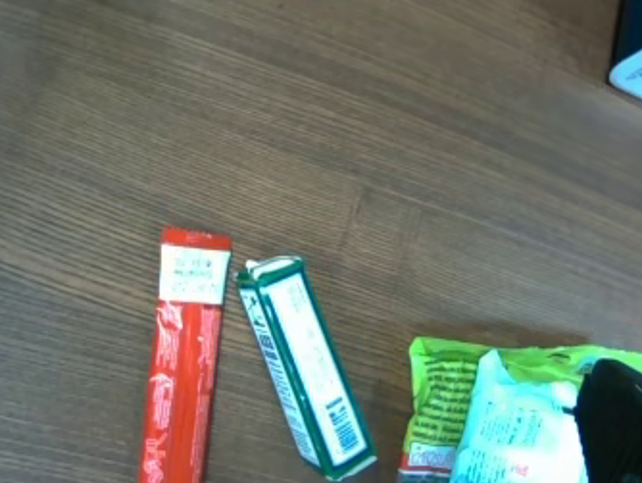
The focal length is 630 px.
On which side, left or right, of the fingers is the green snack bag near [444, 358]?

right

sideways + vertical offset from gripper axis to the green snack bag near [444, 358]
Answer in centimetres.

8.5 cm to the right, 14.4 cm down

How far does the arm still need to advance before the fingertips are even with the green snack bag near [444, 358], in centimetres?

about 16.6 cm

